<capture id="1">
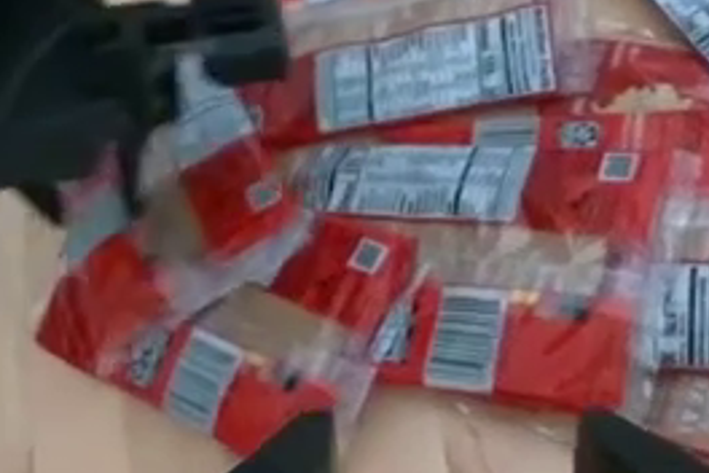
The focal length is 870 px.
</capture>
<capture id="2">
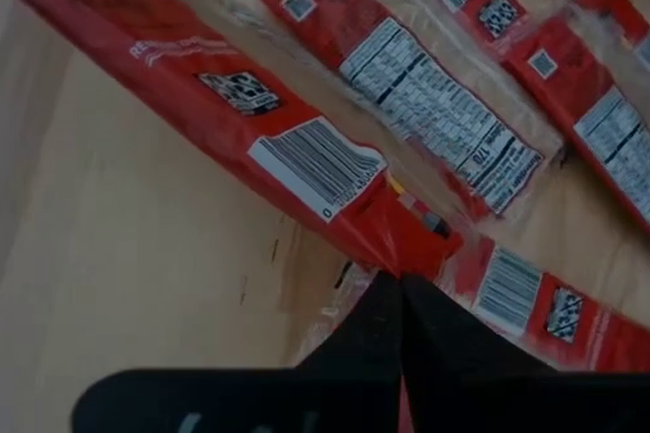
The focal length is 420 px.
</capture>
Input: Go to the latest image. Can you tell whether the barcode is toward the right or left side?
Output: right
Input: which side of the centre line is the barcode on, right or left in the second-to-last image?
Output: right
